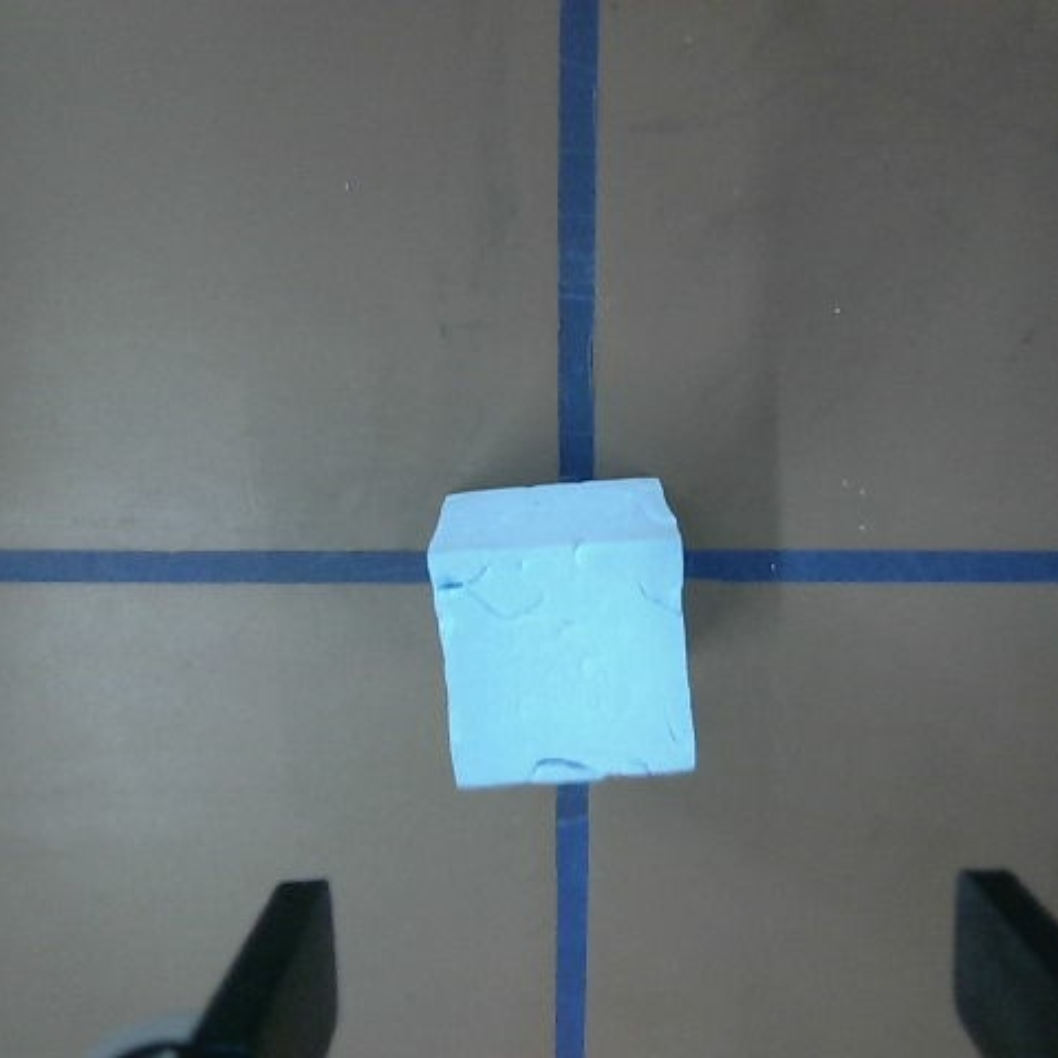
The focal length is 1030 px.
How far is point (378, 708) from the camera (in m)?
0.310
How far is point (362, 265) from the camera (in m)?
0.273
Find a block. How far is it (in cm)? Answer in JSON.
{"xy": [554, 578], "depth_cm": 23.7}
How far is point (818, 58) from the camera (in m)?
0.259
